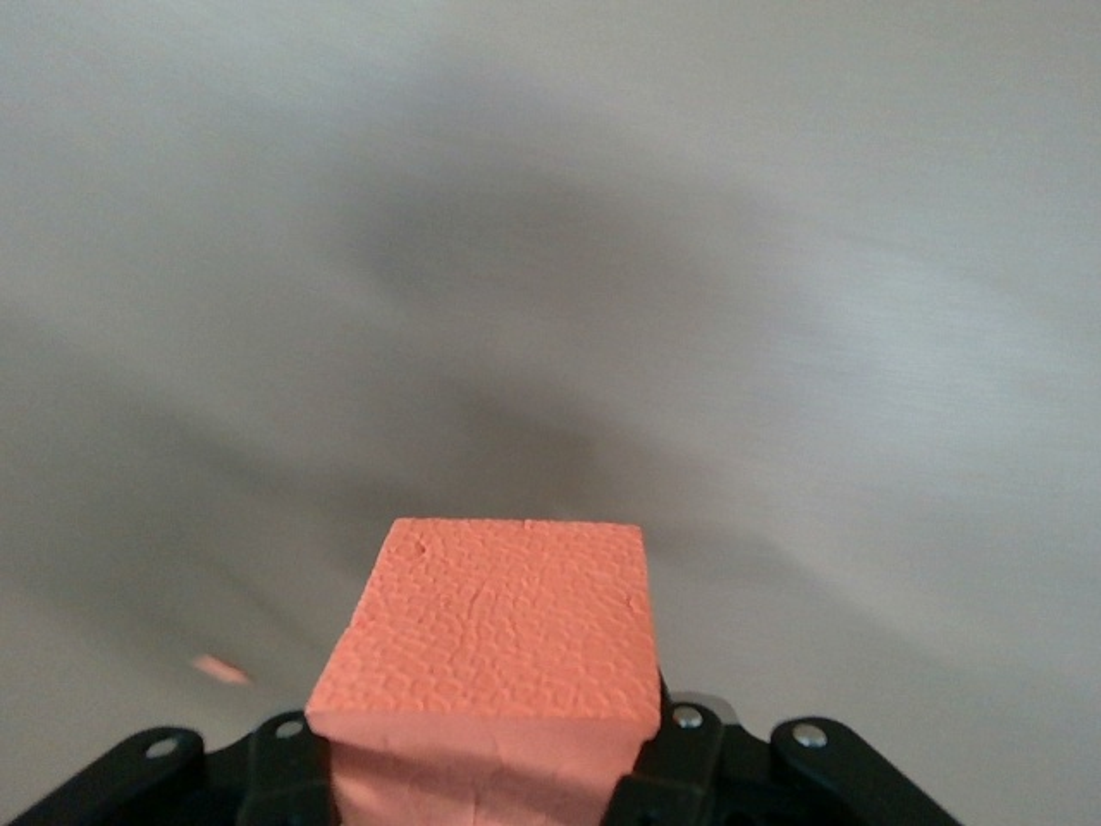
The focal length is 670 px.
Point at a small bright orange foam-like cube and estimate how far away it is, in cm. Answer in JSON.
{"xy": [487, 696], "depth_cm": 10.9}
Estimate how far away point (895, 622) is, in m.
0.206
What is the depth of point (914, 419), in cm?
19.3
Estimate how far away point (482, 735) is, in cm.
10.6
